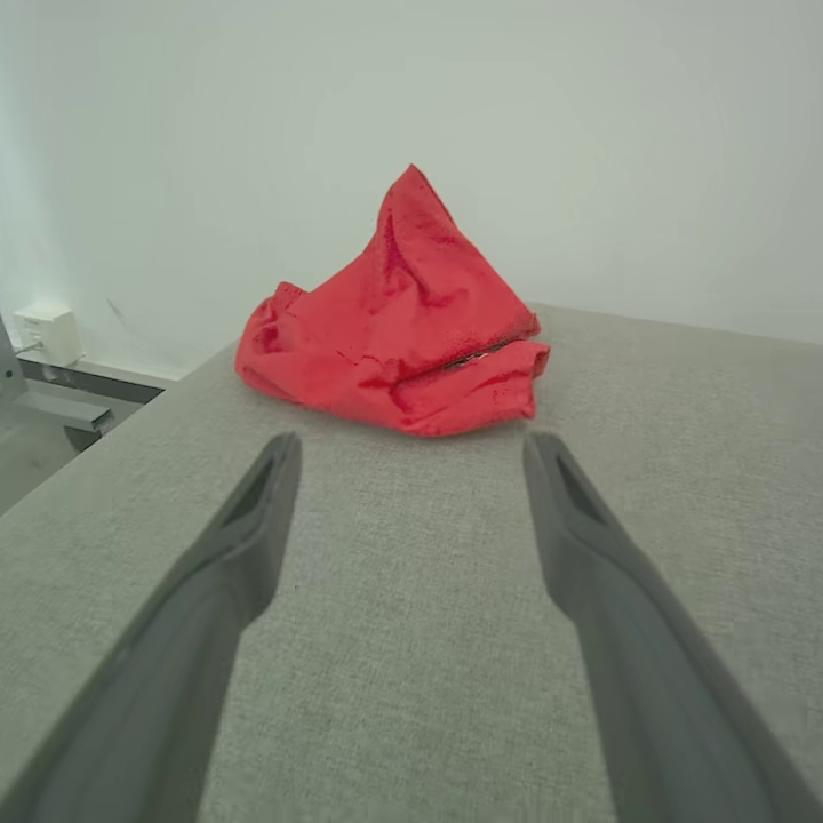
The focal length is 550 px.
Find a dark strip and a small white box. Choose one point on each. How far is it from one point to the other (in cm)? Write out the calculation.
Dark strip: pixel (56, 375), depth ~ 95.0 cm
Small white box: pixel (46, 324), depth ~ 88.3 cm
Gap across the image ~ 8.1 cm
Depth gap = 95.0 - 88.3 = 6.7 cm
Distance = sqrt(gap across the image**2 + depth gap**2) = sqrt(8.1**2 + 6.7**2) = 10.5 cm
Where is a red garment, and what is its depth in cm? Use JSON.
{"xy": [351, 350], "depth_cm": 34.5}
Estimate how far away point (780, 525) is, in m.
0.257
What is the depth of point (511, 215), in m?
0.646
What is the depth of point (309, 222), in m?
0.720
